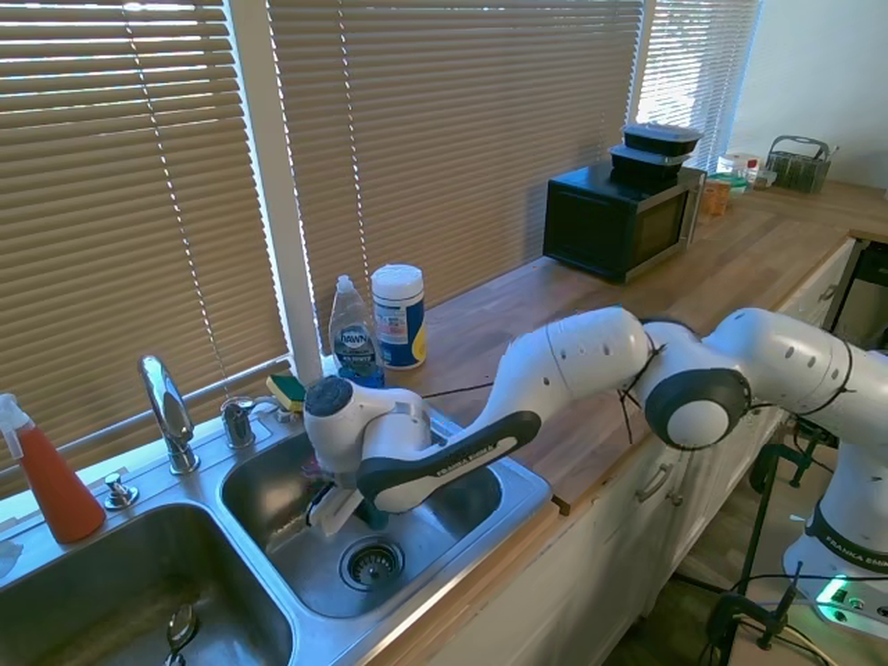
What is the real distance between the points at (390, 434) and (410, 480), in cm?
7.0
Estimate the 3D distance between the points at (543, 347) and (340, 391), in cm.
28.0
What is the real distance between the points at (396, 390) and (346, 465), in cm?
13.4
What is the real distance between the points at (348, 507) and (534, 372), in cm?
40.6
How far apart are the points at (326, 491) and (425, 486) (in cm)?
20.1
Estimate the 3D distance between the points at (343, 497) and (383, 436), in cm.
18.8
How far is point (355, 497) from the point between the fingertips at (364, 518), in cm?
12.0
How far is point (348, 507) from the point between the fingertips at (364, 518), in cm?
12.3
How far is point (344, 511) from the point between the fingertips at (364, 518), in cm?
12.9
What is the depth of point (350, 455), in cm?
79.9
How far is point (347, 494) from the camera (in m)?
0.88
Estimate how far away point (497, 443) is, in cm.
68.8
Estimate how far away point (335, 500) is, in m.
0.84
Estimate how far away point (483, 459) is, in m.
0.70
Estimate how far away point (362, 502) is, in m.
0.95
